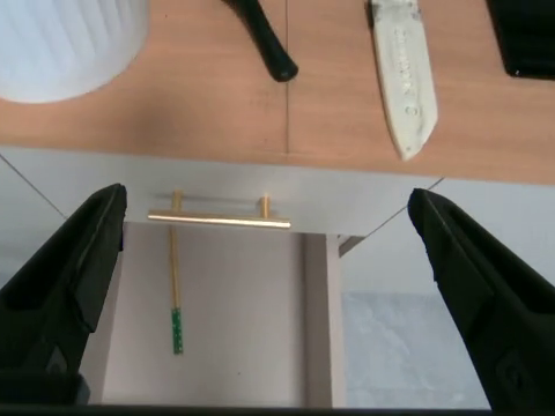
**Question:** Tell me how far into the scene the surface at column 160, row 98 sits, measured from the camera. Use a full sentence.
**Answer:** Looking through the camera, the surface at column 160, row 98 is about 29.8 cm away.

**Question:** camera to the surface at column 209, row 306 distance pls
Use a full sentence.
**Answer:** The depth of the surface at column 209, row 306 is 64.7 cm.

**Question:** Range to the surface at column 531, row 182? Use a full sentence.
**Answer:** Looking through the camera, the surface at column 531, row 182 is about 34.5 cm away.

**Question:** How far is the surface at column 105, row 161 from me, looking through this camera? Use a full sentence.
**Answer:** In this image, the depth of the surface at column 105, row 161 is roughly 30.8 cm.

